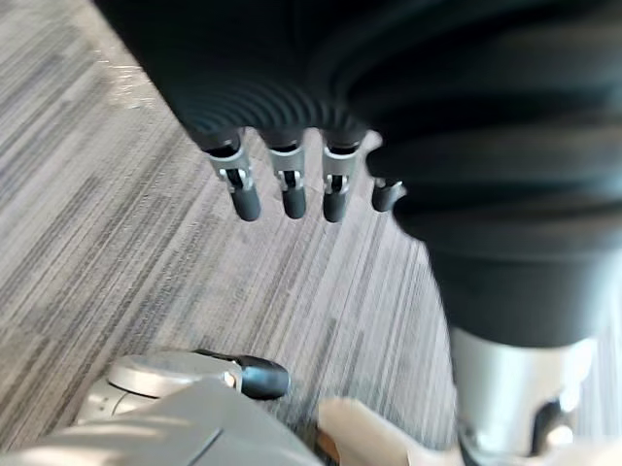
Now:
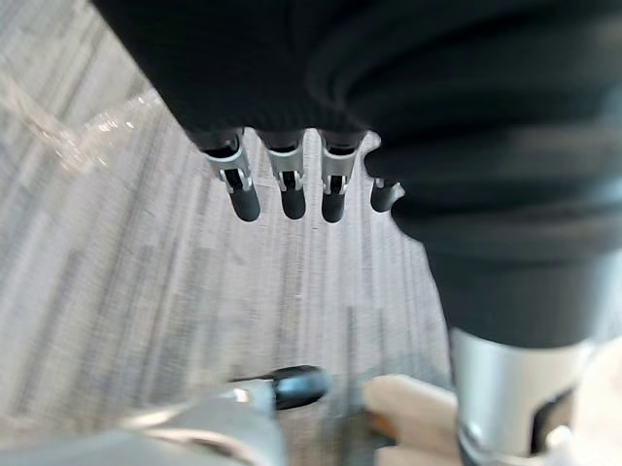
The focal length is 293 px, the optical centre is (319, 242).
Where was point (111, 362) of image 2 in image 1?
[93, 293]
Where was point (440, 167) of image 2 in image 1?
on the gripper
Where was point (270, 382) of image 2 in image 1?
[238, 365]
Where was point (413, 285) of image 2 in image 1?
[401, 319]
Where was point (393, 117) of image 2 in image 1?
on the gripper
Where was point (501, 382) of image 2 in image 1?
on the gripper
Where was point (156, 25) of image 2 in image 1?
on the gripper
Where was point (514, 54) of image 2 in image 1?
on the gripper
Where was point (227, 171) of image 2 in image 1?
on the gripper
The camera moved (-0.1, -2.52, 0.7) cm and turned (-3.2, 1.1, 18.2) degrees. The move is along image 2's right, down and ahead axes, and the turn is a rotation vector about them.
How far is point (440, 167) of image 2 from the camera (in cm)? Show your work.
Same point in image 1: it moves with the camera, so can't triangulate
Estimated depth ≈ 6.0 cm
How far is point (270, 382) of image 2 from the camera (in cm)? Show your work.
Same point in image 1: (238, 365)
Lens distortion: small
Without the rotation = (238, 365) rotated by (3.2, -1.1, -18.2) degrees = (273, 366)
Disparity in y = 366 - 382 = -16 px
Pixels from centre = 366 - 242 = 124 px
Depth = (focal length · move down - pixels from centre · move ahead) / disparity = (293 · (-2.52) - 124 · 0.7) / (-16) = (-738.36 - 86.8) / (-16) = -825.16 / (-16) = 51.6 cm
